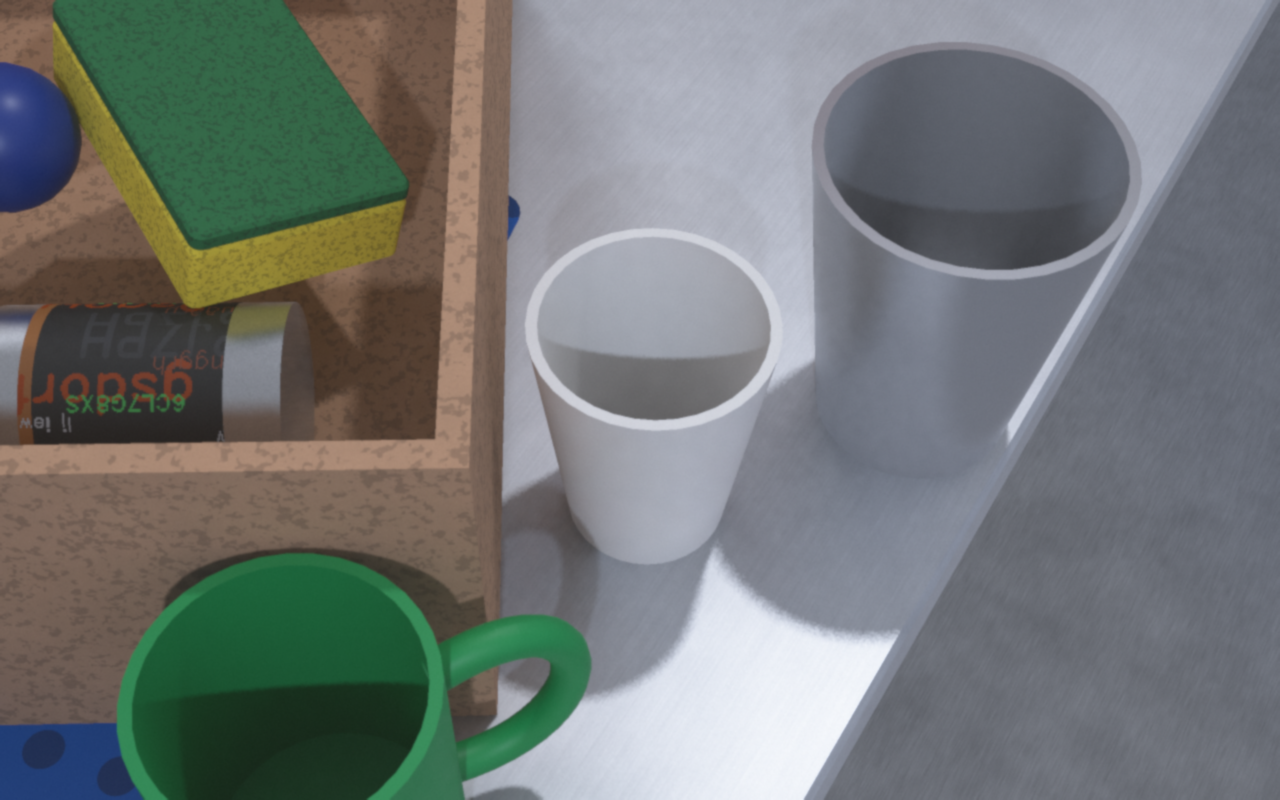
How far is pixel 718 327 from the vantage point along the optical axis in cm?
44.4

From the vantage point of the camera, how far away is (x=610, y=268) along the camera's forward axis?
1.425ft

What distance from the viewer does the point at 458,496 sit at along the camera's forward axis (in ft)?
1.140

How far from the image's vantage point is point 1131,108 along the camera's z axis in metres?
0.578

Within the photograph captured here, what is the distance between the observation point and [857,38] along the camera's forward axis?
596mm

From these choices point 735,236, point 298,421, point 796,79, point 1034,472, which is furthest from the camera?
point 1034,472

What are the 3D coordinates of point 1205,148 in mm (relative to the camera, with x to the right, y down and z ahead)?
(611, -272, 1756)

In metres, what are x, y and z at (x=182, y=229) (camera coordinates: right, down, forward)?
(-0.120, -0.045, 0.426)

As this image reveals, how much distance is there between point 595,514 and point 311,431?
0.305 ft

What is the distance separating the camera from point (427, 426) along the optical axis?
1.597 ft

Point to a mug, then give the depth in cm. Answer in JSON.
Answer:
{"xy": [324, 689], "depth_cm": 40.7}

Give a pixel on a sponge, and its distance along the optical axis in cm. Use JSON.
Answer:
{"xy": [228, 141], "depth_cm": 44.6}

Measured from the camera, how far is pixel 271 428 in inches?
16.91

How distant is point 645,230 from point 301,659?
0.141 metres

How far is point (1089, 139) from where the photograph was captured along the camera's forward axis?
1.419 ft

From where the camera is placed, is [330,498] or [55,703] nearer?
[330,498]

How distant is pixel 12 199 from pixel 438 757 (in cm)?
22.1

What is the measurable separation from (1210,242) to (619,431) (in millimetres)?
1421
